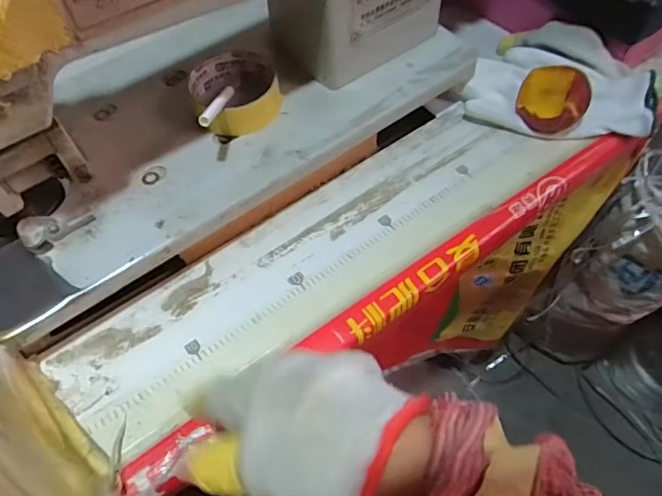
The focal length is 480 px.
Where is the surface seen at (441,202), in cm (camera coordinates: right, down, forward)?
(10.5, -4.3, 45.0)

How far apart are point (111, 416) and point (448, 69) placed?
1.399 ft

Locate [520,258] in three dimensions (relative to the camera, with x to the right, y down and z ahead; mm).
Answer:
(261, 14, 653)

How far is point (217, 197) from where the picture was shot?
15.38 inches

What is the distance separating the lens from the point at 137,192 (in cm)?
39.5

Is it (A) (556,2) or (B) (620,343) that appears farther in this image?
(B) (620,343)

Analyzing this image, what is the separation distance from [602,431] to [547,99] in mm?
980

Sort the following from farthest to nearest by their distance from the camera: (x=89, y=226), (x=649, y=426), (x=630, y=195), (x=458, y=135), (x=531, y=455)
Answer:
1. (x=649, y=426)
2. (x=630, y=195)
3. (x=458, y=135)
4. (x=89, y=226)
5. (x=531, y=455)

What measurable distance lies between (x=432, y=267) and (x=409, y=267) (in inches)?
0.81

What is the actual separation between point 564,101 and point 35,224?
477 mm

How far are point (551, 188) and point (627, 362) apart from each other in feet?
2.645

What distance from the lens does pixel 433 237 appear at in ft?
1.400

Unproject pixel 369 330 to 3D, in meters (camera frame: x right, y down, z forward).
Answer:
(0.031, 0.067, 0.384)

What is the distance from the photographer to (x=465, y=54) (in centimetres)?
47.8

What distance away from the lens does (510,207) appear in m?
0.444

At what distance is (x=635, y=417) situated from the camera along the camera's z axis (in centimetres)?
107.2

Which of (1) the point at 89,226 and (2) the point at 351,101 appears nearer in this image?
(1) the point at 89,226

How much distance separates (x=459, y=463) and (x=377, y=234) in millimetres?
262

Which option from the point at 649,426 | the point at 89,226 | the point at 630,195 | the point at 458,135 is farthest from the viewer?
the point at 649,426

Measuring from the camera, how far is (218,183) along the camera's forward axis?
39.9cm

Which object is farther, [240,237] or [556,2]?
[556,2]

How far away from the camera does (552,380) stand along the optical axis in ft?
3.896

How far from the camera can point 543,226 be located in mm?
626
